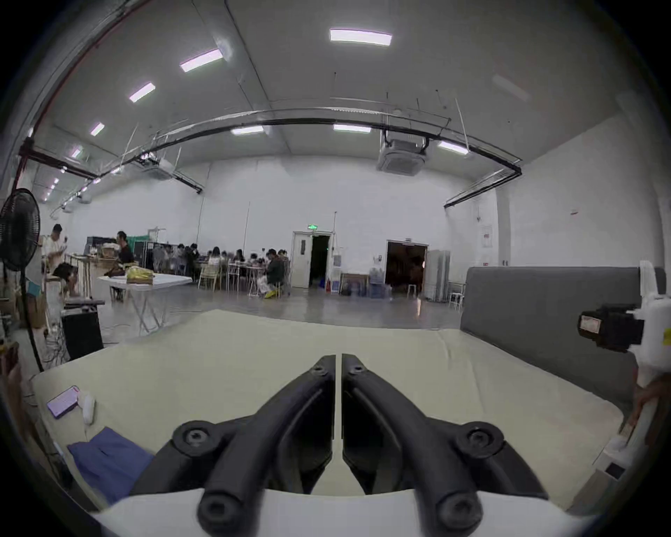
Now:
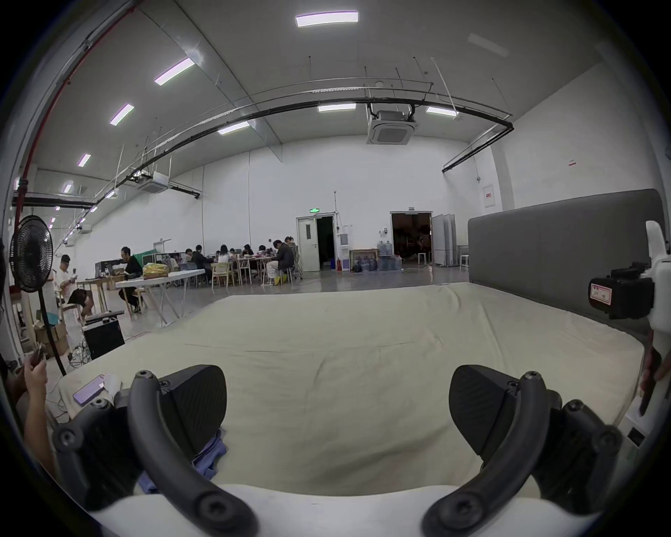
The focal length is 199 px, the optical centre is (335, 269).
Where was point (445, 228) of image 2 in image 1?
[439, 264]
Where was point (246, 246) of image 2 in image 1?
[239, 252]
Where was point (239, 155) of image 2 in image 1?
[248, 158]
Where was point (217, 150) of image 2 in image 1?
[227, 149]
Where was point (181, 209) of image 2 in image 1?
[181, 201]
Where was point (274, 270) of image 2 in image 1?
[264, 285]
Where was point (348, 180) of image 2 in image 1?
[351, 202]
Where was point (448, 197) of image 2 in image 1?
[446, 233]
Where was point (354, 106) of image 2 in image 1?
[370, 130]
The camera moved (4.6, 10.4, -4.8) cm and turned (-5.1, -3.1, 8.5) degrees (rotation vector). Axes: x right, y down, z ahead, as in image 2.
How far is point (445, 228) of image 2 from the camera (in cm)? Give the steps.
Same point in image 1: (439, 264)
Lens distortion: too large to triangulate
Estimated depth ≈ 598.1 cm
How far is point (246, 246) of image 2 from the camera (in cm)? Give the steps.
Same point in image 1: (239, 252)
Lens distortion: too large to triangulate
Estimated depth ≈ 652.7 cm
